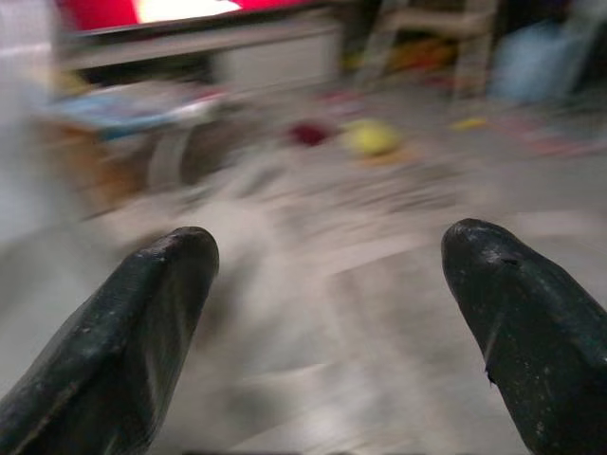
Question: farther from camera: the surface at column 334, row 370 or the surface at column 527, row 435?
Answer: Looking at the surface at column 334, row 370 and the surface at column 527, row 435, the one further back is the surface at column 334, row 370.

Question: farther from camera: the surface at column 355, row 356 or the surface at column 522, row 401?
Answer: Looking at the surface at column 355, row 356 and the surface at column 522, row 401, the one further back is the surface at column 355, row 356.

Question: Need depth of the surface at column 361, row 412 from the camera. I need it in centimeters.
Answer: From the viewpoint of this photo, the surface at column 361, row 412 is 82.3 centimetres away.

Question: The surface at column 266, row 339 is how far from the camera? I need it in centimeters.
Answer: In camera coordinates, the surface at column 266, row 339 has a depth of 93.4 centimetres.

